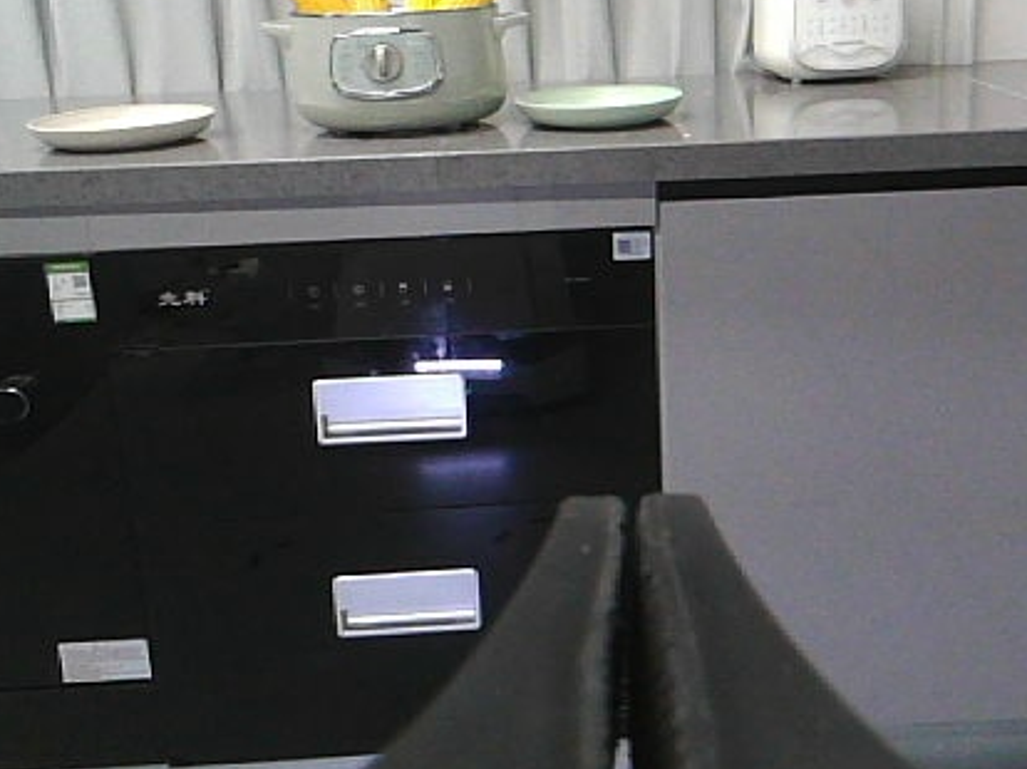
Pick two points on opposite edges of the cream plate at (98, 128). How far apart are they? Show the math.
Real size ~ 18.9 cm
Opposite edges: (28, 128), (207, 128)
Size in the image = 207 - 28 = 179 px
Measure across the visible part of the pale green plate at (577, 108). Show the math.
Real size ~ 18.5 cm
Opposite edges: (517, 110), (678, 105)
Size in the image = sqrt((678 - 517)**2 + (110 - 105)**2) = 161 px
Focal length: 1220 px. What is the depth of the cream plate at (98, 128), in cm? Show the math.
Depth = focal length * real size / size in the image = 1220 * 18.9 / 179 = 128.8 cm
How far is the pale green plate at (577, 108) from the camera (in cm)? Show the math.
Depth = focal length * real size / size in the image = 1220 * 18.5 / 161 = 140.2 cm
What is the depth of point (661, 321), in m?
1.33
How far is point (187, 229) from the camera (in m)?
1.28
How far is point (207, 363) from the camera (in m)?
1.32
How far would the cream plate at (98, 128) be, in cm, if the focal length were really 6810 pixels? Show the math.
Depth = focal length * real size / size in the image = 6810 * 18.9 / 179 = 719.0 cm
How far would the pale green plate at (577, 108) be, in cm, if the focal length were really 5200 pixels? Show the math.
Depth = focal length * real size / size in the image = 5200 * 18.5 / 161 = 597.5 cm
